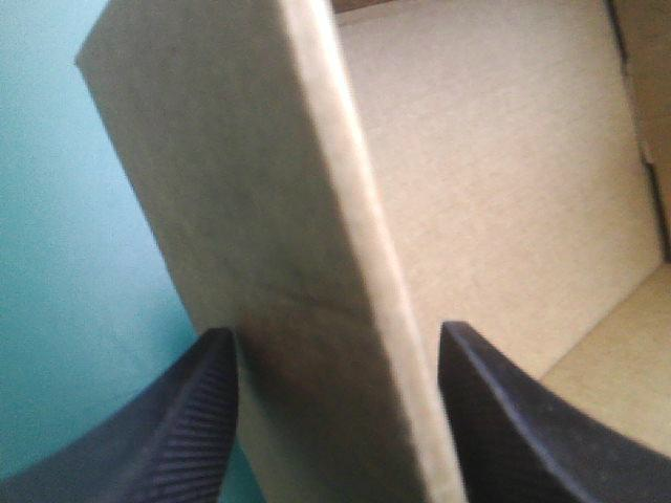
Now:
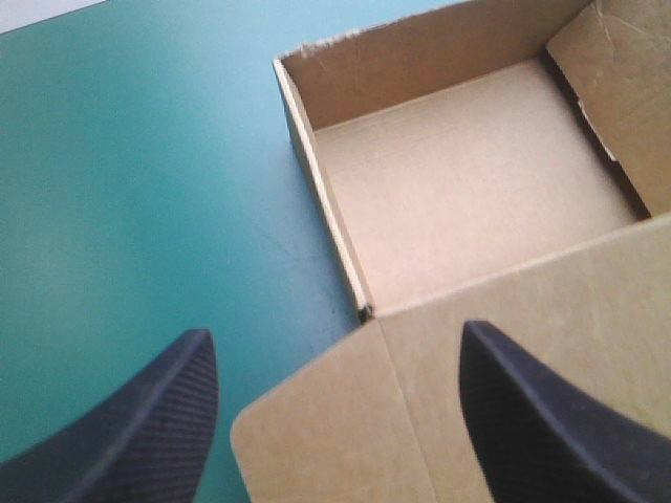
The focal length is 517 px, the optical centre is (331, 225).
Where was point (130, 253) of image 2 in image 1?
out of view
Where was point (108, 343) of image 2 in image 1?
out of view
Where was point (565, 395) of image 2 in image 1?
on the gripper
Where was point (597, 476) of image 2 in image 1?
on the gripper
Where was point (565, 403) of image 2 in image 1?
on the gripper
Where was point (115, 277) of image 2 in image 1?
out of view
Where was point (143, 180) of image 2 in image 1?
out of view
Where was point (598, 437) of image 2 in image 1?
on the gripper
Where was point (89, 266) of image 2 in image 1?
out of view
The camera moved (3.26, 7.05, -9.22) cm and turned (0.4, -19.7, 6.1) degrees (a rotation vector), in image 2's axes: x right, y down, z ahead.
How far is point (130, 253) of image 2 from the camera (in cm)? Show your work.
Same point in image 1: out of view, so can't triangulate
Estimated depth ≈ 41.0 cm
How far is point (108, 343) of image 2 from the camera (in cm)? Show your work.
Same point in image 1: out of view, so can't triangulate
Estimated depth ≈ 38.6 cm
